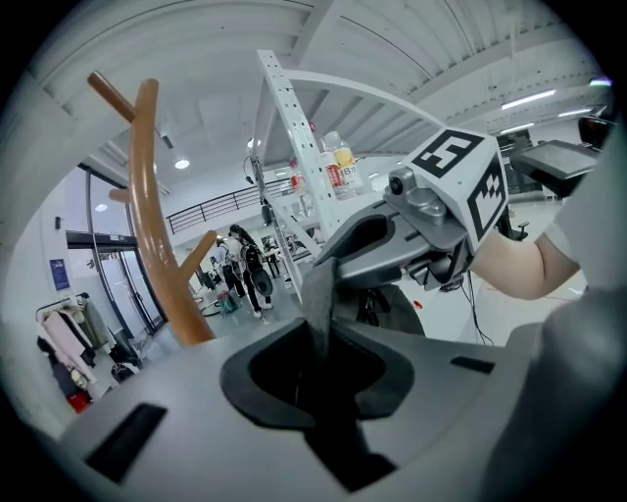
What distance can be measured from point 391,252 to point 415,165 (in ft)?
0.268

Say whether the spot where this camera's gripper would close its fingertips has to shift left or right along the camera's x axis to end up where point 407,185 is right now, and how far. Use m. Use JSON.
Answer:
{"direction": "right", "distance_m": 0.071}

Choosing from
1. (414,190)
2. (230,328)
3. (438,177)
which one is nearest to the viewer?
(438,177)

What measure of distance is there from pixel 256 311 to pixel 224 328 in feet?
2.173

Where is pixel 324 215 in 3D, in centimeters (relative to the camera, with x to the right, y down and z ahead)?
(2.8, -7.3, 30.6)

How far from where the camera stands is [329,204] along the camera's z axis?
1.017 feet

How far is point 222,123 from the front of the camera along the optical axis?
104.18 inches

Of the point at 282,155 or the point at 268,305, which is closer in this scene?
the point at 282,155

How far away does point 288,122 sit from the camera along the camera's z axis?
0.274m

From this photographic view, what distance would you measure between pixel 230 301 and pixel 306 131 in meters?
3.336

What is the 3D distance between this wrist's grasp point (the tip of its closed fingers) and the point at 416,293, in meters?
0.610

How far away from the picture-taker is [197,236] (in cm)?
478.8

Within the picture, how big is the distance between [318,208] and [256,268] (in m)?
2.415

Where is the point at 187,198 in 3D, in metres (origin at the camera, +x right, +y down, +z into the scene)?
(-4.539, -1.877, 4.307)

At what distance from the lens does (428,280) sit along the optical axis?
112 millimetres

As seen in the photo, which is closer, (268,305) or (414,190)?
(414,190)

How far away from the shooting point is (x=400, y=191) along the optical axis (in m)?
0.112

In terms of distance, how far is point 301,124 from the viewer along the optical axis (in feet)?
0.932

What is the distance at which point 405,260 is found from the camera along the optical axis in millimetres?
90

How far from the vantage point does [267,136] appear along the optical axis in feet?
1.814

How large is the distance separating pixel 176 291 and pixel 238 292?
367.3 cm

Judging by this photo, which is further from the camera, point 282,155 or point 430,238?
point 282,155

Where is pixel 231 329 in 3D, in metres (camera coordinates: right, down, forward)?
(-1.340, 1.347, 2.120)

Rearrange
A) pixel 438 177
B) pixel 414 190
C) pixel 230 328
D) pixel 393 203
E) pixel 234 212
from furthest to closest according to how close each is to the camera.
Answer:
1. pixel 234 212
2. pixel 230 328
3. pixel 393 203
4. pixel 414 190
5. pixel 438 177

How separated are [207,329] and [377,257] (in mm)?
169

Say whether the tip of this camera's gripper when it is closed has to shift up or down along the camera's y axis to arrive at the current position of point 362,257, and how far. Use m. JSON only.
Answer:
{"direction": "up", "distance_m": 0.048}

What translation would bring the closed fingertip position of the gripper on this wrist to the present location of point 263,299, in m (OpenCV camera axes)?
(-0.865, 0.827, 2.349)
